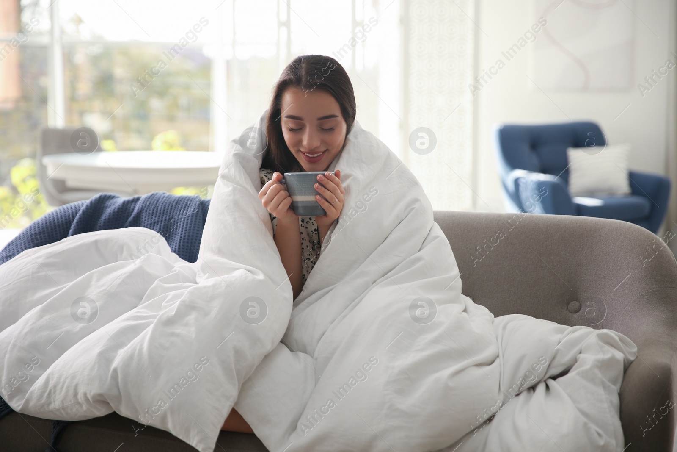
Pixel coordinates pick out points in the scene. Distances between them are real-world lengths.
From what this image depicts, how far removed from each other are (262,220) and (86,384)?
1.68 feet

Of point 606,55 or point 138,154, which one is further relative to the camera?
point 606,55

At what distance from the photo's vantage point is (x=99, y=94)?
5047 millimetres

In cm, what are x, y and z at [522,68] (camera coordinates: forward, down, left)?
(463, -137, -160)

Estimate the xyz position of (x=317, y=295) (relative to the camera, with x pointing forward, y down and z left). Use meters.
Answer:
(1.23, 0.16, 0.05)

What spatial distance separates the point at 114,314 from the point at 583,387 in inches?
37.7

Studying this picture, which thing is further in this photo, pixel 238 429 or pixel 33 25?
pixel 33 25

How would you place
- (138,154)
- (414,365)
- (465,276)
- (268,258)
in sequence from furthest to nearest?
(138,154) → (465,276) → (268,258) → (414,365)

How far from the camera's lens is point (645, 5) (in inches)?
173

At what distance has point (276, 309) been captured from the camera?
1104mm

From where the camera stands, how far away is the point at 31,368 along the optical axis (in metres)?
1.07

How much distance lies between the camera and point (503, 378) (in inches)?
40.5

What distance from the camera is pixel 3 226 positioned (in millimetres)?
4844

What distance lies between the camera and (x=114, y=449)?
1.07 m

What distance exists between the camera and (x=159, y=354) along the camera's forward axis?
0.98m

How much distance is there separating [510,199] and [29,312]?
3339mm

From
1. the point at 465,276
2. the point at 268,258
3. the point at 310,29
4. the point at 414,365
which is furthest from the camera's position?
the point at 310,29

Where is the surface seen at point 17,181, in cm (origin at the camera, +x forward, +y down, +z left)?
(496, -41, 298)

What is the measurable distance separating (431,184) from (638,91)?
1894mm

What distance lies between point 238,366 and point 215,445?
0.16 metres

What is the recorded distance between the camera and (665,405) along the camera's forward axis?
2.99 feet

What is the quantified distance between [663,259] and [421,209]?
55 cm
